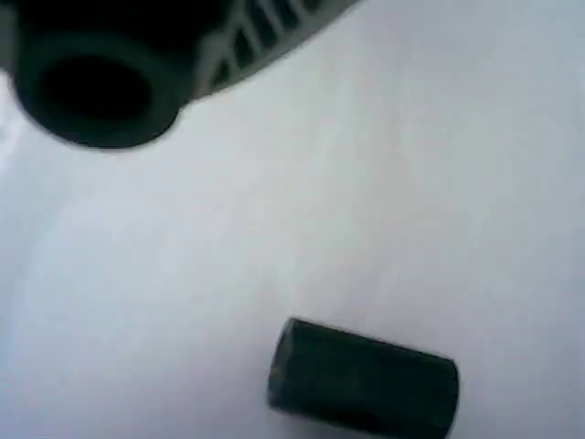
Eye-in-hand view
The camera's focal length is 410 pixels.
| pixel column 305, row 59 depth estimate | 0.191 m |
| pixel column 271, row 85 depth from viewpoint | 0.195 m |
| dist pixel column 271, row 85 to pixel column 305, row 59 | 0.019 m |
